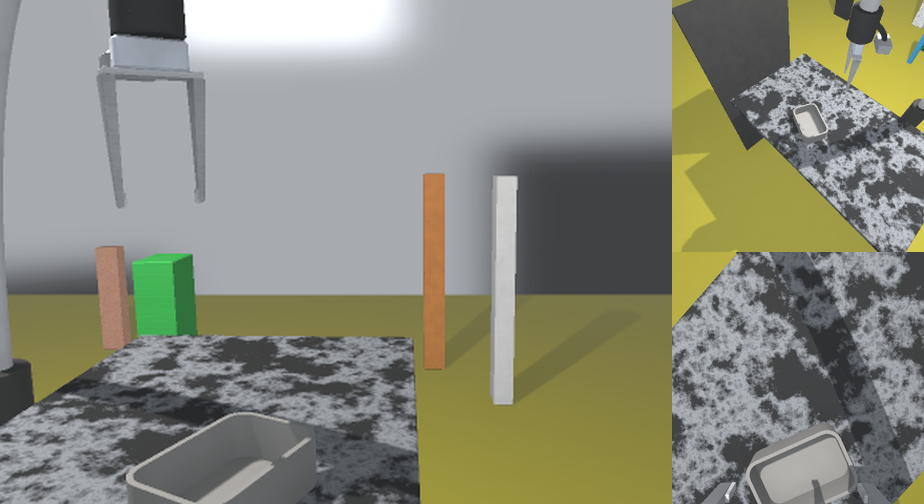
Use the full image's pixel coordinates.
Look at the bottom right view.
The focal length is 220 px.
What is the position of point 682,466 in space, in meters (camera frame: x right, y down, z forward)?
(-0.211, 0.161, 0.406)

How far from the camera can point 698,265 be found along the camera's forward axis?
1.180 m

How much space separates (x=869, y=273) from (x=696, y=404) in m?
0.389

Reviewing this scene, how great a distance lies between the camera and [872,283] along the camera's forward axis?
0.401m

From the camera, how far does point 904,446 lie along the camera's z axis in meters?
0.410

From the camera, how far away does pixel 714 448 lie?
0.406 m

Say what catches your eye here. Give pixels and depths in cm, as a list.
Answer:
- bin (803, 469): 40.6 cm

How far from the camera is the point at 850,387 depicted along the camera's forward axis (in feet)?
1.331

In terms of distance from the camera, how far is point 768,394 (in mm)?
404

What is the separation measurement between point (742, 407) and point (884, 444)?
267 millimetres

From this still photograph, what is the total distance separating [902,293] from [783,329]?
22.1 centimetres

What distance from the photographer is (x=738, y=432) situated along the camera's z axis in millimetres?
405

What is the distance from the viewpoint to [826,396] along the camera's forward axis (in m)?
0.406

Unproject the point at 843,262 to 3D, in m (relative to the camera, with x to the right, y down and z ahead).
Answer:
(0.081, -0.206, 0.399)
